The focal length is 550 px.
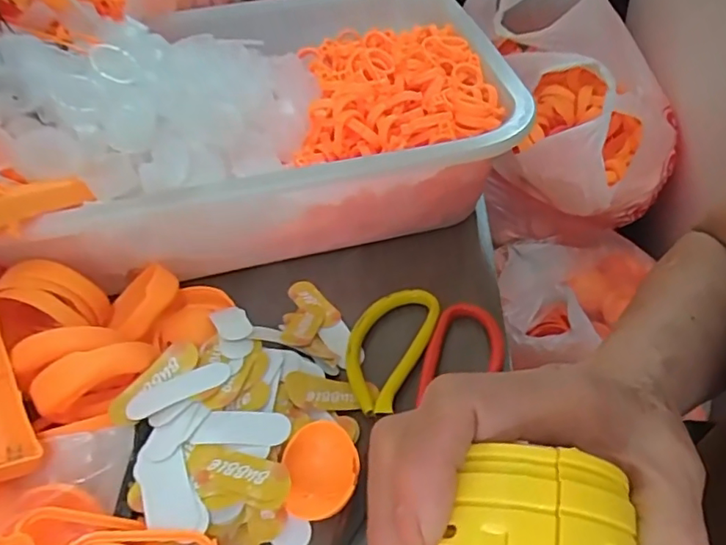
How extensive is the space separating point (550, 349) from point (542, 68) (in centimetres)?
31.5

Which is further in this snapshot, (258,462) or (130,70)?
(130,70)

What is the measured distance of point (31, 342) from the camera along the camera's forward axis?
31.0cm

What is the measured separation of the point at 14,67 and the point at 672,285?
429 mm

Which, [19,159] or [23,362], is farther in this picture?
[19,159]

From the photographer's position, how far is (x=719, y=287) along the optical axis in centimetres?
26.4

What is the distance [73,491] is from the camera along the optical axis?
268 mm

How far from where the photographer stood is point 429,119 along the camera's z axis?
1.207 ft

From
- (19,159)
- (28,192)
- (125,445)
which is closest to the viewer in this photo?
(125,445)

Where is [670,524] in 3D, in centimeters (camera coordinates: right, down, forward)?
(8.0, 6.6, 13.3)

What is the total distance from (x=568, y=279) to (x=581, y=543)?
21.67 inches

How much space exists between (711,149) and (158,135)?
0.609 m

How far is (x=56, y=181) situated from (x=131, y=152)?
0.044 meters

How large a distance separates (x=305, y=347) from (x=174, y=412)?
0.074 m

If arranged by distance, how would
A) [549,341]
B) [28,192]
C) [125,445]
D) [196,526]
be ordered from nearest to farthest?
[196,526], [125,445], [28,192], [549,341]

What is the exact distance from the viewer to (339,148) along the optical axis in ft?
1.298

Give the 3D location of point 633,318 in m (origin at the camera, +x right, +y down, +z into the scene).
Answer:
(0.139, 0.023, 0.266)

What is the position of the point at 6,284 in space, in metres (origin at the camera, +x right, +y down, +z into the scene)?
(-0.192, 0.007, 0.340)

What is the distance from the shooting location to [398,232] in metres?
0.399

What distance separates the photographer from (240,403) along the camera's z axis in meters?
0.299

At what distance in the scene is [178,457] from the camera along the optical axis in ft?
0.930

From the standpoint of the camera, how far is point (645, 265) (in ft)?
2.033

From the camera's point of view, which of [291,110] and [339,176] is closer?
[339,176]
